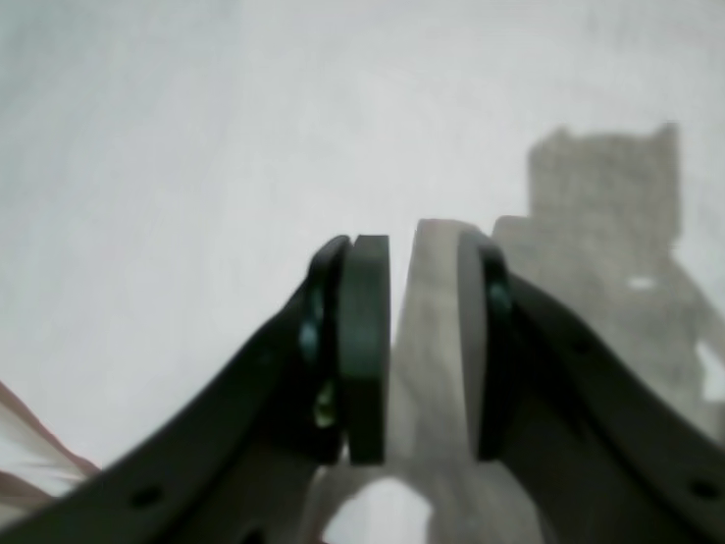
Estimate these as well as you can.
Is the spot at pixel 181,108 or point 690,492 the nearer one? The closer one is point 690,492.
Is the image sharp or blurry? Somewhat blurry
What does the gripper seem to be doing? It is held open over a pale surface with nothing between its fingers, so the exact task isn't clear.
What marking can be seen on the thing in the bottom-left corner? Reddish-brown bands or lines
